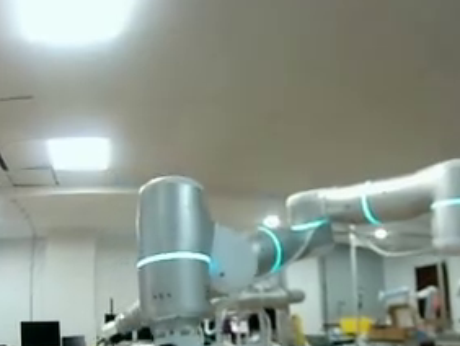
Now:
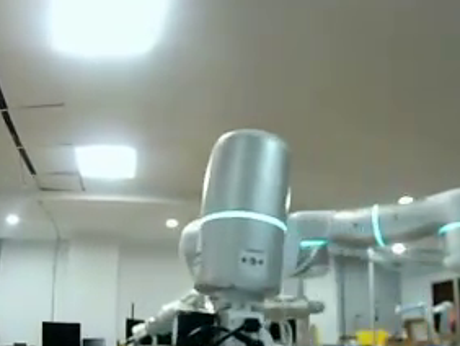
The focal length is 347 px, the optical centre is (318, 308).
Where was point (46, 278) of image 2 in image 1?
[23, 276]
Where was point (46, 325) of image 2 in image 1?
[24, 325]
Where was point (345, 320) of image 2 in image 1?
[327, 308]
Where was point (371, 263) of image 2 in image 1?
[353, 249]
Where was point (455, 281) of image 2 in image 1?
[439, 265]
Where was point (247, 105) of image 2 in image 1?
[220, 88]
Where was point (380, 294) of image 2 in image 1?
[363, 280]
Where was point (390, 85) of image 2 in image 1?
[370, 64]
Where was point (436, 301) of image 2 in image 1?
[420, 285]
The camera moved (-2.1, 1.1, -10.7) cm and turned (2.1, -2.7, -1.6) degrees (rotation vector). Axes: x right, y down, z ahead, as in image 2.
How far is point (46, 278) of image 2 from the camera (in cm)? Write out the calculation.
Same point in image 1: (23, 276)
Lens distortion: too large to triangulate
Depth: about 378.5 cm
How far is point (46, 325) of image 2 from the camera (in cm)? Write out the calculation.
Same point in image 1: (24, 325)
Lens distortion: too large to triangulate
Depth: about 345.8 cm
